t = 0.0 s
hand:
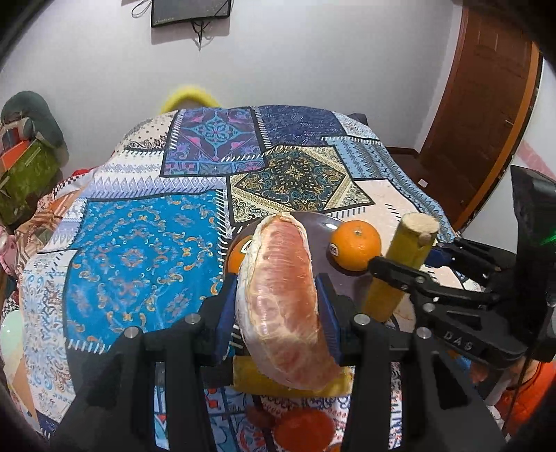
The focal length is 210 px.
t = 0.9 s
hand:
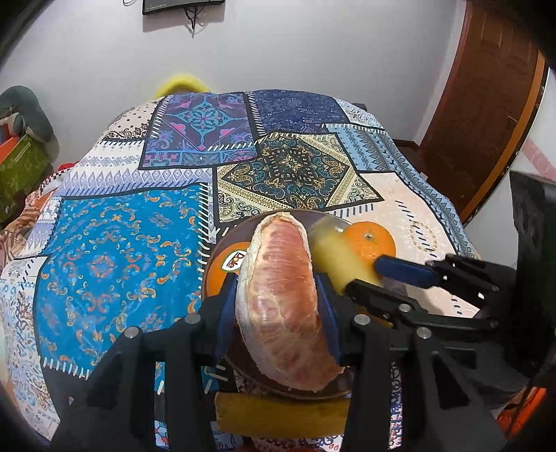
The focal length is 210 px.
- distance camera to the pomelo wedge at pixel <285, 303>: 3.7in.
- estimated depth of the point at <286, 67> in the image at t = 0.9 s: 38.4in.
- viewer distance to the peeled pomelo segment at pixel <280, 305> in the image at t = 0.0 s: 3.7in.
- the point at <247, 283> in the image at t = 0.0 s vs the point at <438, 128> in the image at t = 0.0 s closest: The point at <247, 283> in the image at t = 0.0 s.
